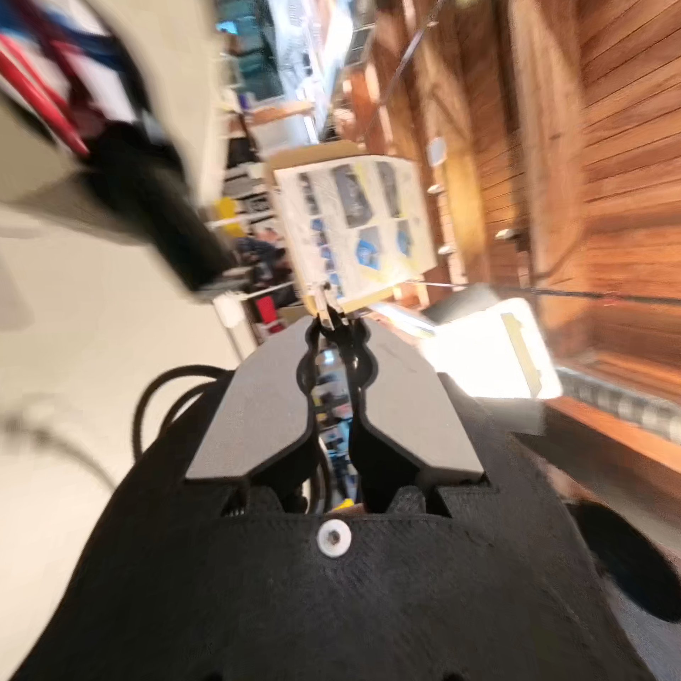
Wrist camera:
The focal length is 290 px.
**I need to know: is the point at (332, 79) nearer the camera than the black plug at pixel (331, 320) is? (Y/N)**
N

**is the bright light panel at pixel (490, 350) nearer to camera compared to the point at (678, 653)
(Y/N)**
Y

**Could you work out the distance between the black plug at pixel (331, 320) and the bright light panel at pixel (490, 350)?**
624 mm

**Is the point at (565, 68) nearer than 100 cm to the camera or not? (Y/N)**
N

